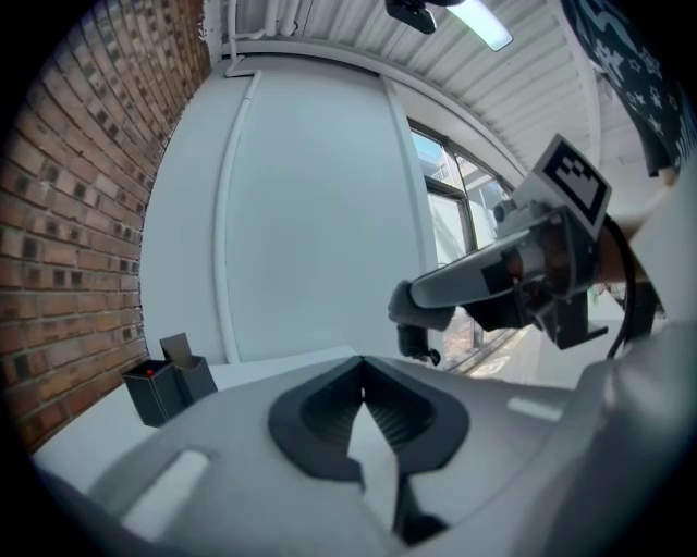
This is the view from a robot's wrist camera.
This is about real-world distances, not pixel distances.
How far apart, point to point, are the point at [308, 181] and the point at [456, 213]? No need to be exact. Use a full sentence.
A straight line from the point at [308, 181] to the point at [456, 213] would be 1.35 m long.
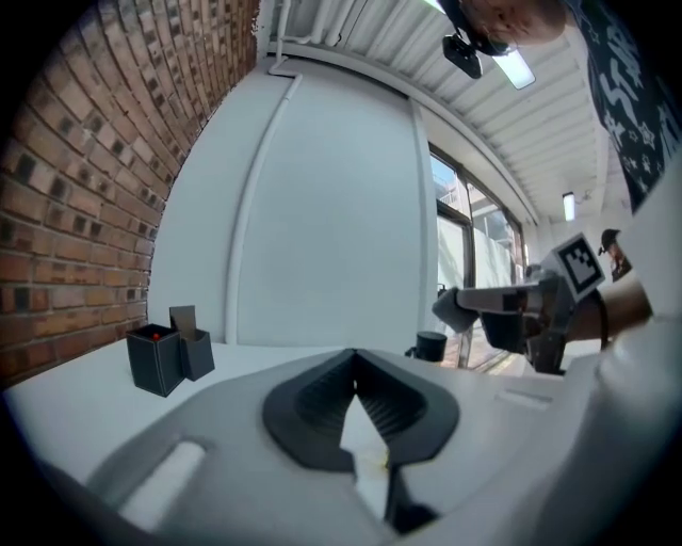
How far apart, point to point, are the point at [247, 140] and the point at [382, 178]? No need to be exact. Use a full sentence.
A straight line from the point at [247, 140] to the point at [382, 178] would be 0.68 m long.
